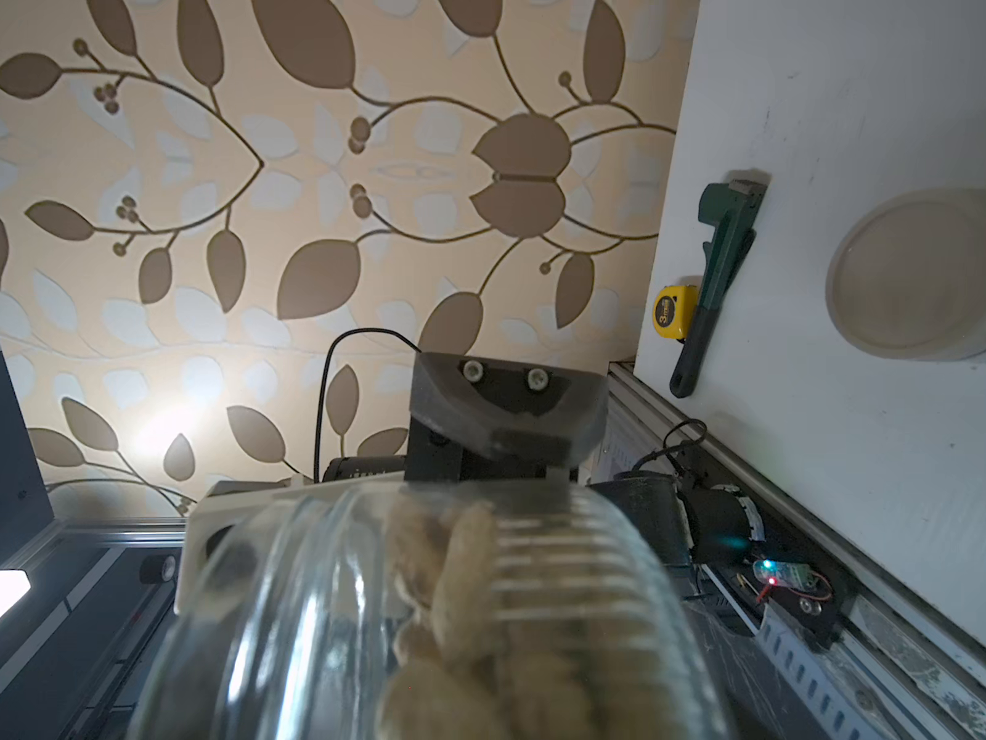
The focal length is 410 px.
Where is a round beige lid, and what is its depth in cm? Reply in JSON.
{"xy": [922, 260], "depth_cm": 20.3}
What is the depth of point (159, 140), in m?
0.556
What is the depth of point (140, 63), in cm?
52.4
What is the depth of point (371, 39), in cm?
52.3
